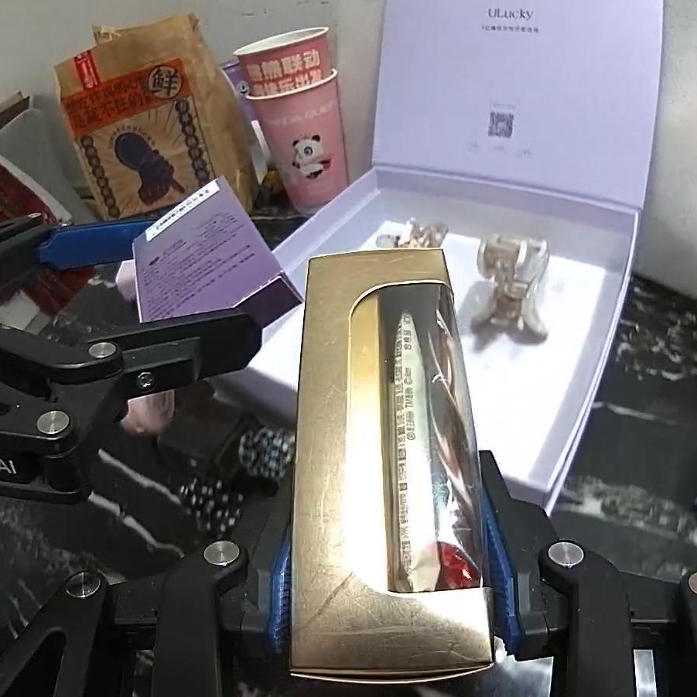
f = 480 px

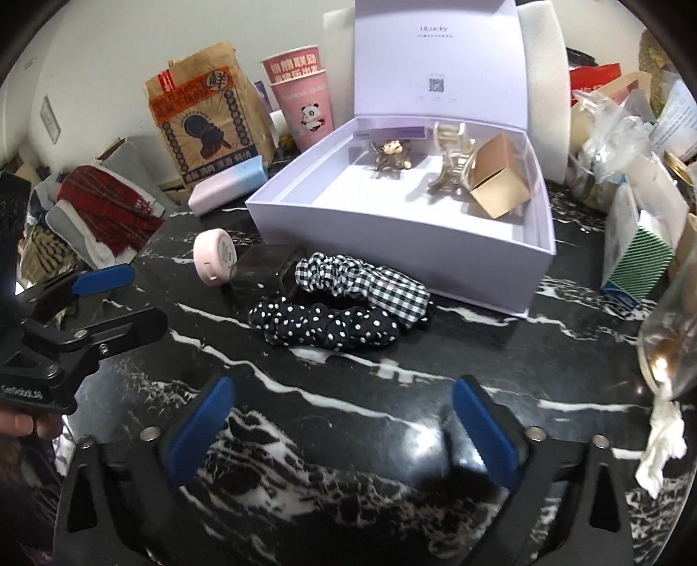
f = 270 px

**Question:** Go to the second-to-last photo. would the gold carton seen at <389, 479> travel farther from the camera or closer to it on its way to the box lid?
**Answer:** Farther.

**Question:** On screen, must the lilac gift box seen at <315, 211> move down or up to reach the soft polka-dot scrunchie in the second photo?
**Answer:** Down.

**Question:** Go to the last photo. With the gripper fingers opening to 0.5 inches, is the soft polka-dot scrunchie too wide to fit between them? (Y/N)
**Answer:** Y.

